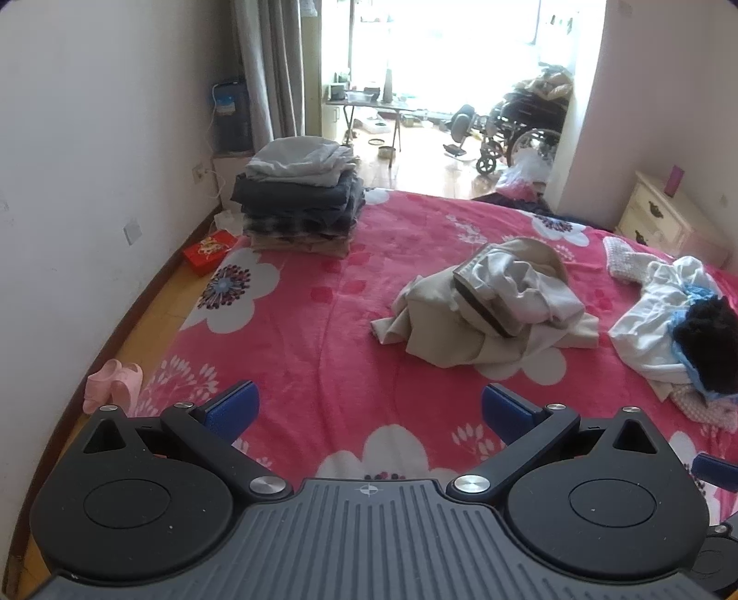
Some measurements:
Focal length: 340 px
Prompt: Estimate depth: the spot at pixel (x=368, y=402).
(A) 1.08 metres (B) 0.50 metres (C) 2.34 metres
Response: B

Prompt: does the spot at pixel (x=367, y=343) exceed 1 metre in distance from the camera
(A) No (B) Yes
Response: A

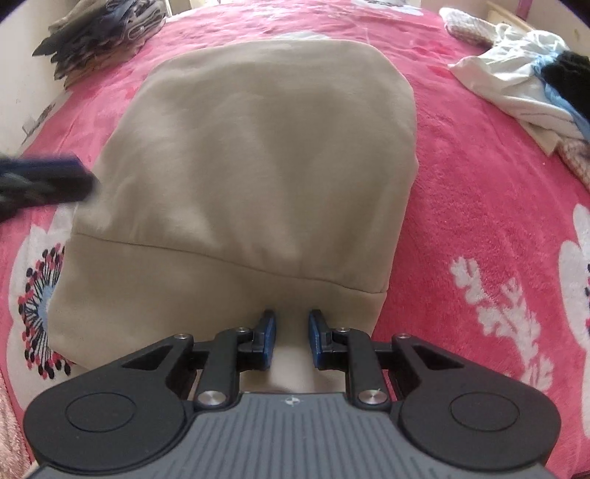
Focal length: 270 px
Prompt: Estimate depth: the spot at pixel (x=223, y=237).
(A) 0.11 metres (B) 0.06 metres (C) 0.19 metres (D) 0.32 metres
Response: A

Prompt: does the spot at pixel (x=341, y=360) exceed 0.1 metres in distance from the camera
(A) No (B) Yes
Response: A

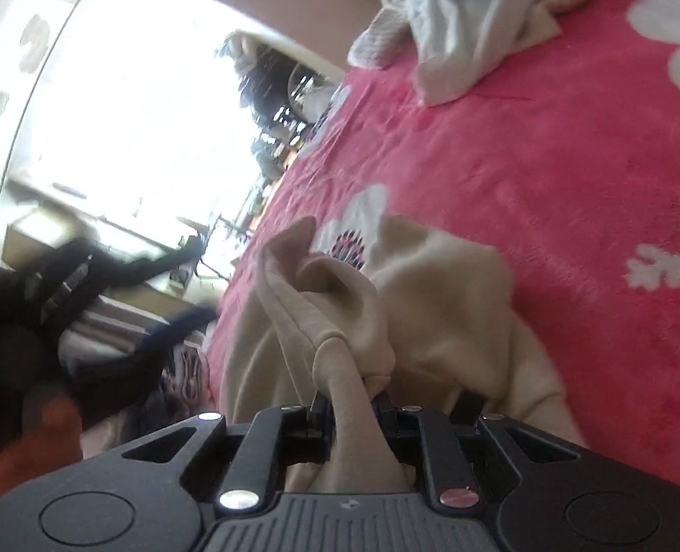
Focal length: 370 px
Prompt: Estimate depth: the spot at pixel (x=557, y=224).
(A) 0.10 metres (B) 0.03 metres (C) 0.20 metres (D) 0.05 metres
Response: C

Prompt: does the spot at pixel (x=262, y=42) exceed 3 metres in distance from the camera
(A) Yes (B) No
Response: B

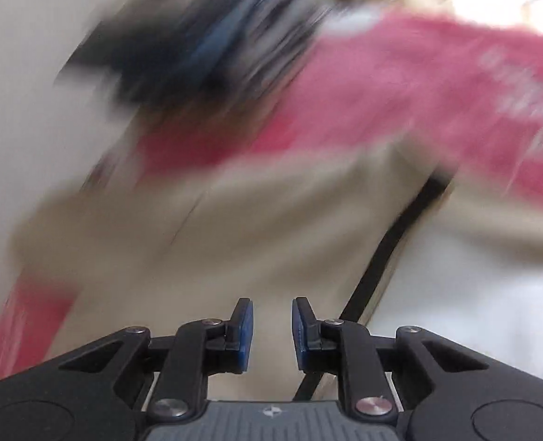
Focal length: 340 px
Prompt: Estimate depth: the spot at pixel (x=258, y=309).
(A) 0.25 metres (B) 0.46 metres
Response: A

Prompt: does the spot at pixel (x=208, y=246) exceed 0.6 metres in distance from the camera
(A) Yes (B) No
Response: B

